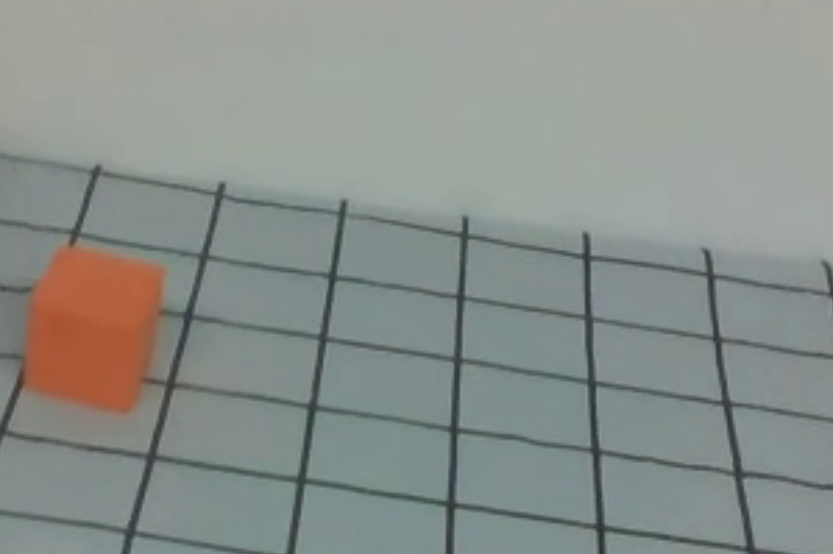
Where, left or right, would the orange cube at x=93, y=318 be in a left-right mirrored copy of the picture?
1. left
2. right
2. right
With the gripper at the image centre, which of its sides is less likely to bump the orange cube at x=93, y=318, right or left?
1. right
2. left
1. right
